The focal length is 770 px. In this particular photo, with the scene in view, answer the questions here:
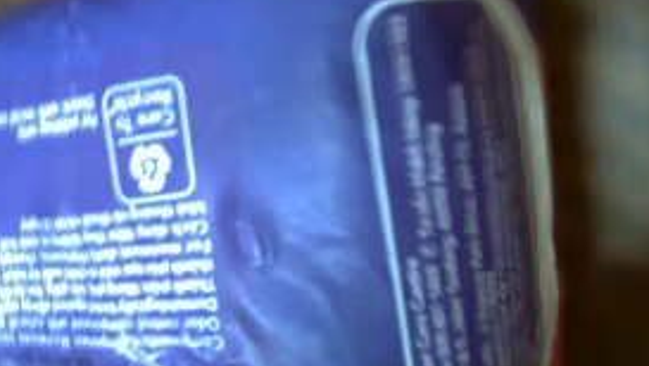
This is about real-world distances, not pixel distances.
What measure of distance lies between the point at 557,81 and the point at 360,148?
49mm

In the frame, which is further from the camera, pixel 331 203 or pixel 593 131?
pixel 593 131

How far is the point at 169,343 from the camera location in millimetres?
86

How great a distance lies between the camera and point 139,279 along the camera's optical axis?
87 millimetres

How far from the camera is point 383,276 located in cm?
7.5

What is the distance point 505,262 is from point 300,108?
26 millimetres

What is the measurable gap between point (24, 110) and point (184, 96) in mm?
22

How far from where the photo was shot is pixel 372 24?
73 millimetres

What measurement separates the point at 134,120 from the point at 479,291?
0.133 ft

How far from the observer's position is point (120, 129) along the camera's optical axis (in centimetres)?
8.5

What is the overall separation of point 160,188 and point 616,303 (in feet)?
0.228

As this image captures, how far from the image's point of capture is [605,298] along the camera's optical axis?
0.113 meters

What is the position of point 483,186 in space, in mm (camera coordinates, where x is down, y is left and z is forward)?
(0, -16, 76)

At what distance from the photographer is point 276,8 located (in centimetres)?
7.7

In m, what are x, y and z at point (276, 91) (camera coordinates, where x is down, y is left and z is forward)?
(-0.009, 0.005, 0.077)

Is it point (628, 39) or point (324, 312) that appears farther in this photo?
point (628, 39)

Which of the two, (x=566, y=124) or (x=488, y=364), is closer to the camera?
(x=488, y=364)

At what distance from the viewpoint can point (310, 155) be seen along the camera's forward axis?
2.98 inches

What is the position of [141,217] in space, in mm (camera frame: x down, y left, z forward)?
(4, 20, 85)

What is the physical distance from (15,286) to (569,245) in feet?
0.251

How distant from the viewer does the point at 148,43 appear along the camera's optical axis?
8.3cm
